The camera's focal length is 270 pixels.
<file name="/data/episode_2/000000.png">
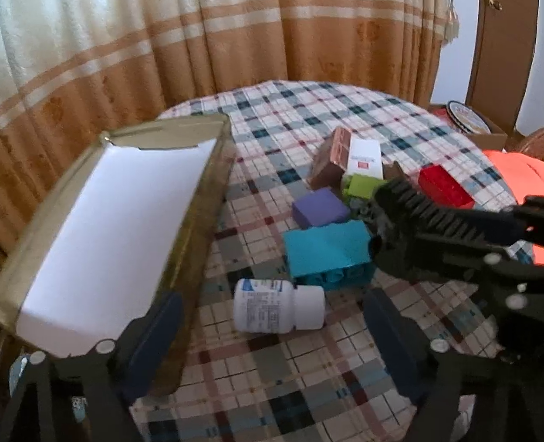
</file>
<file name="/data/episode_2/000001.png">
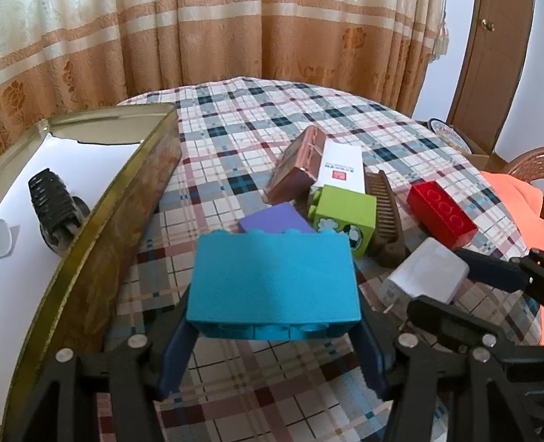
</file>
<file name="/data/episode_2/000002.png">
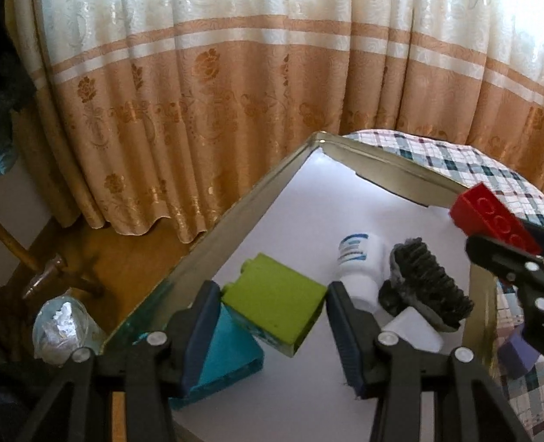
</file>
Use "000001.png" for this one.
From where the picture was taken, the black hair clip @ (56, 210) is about 118 millimetres away.
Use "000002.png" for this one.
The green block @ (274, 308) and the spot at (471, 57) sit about 620 millimetres from each other.
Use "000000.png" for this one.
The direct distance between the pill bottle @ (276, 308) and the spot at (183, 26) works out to 634 millimetres.
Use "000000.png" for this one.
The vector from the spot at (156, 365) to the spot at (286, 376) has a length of 97 millimetres.
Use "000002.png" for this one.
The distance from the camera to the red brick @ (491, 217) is 117 millimetres.
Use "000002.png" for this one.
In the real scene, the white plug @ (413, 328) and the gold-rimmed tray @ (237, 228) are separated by 143 millimetres, point to point.
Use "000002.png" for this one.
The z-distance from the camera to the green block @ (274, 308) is 107 millimetres.
